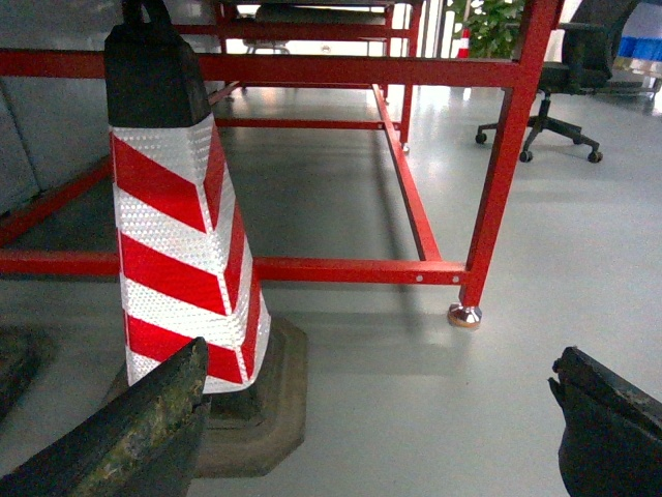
(1) Which is at a greater distance from the camera, pixel (x=608, y=450) or pixel (x=222, y=213)?
Solution: Pixel (x=222, y=213).
(2) between pixel (x=404, y=308) and pixel (x=228, y=287) which is further from camera
Solution: Pixel (x=404, y=308) is farther.
(3) How far is pixel (x=192, y=422) from me, looking through this camera?
Solution: It's about 3.4 in away.
(4) How far away does pixel (x=580, y=344) sit from the point where this was shot?
Solution: The camera is 35.8 in from pixel (x=580, y=344).
(5) Checking: how far is pixel (x=427, y=441) from my camera right now?
Solution: 27.9 in from the camera.
